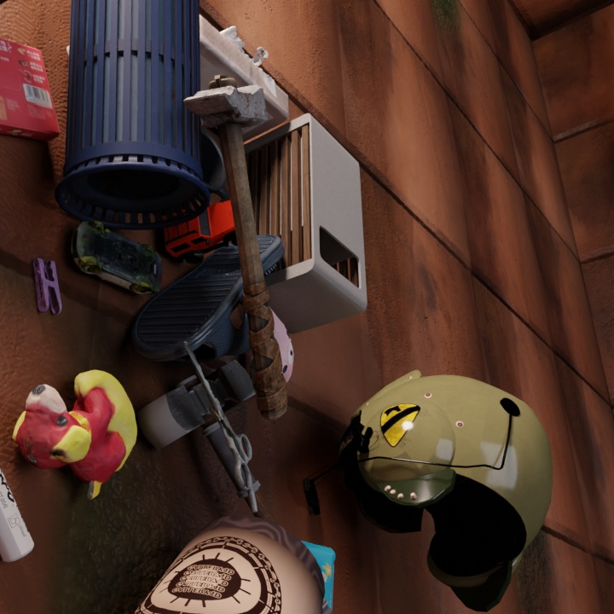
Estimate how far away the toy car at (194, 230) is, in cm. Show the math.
Edge pixels: (164, 251), (233, 215)
True size ≈ 8.2 cm
Apparent size = sqrt((233 - 164)^2 + (251 - 215)^2) = 78 px
Focal length ≈ 780 px
Distance = focal length * true size / apparent size = 780 * 8.2 / 78 = 82.0 cm
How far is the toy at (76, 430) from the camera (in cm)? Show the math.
Edge pixels: (28, 395), (129, 455)
True size ≈ 9.7 cm
Apparent size = sqrt((129 - 28)^2 + (455 - 395)^2) = 117 px
Distance = focal length * true size / apparent size = 780 * 9.7 / 117 = 64.7 cm
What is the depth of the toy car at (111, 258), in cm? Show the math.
Edge pixels: (72, 240), (161, 275)
True size ≈ 9.2 cm
Apparent size = sqrt((161 - 72)^2 + (275 - 240)^2) = 96 px
Distance = focal length * true size / apparent size = 780 * 9.2 / 96 = 74.7 cm
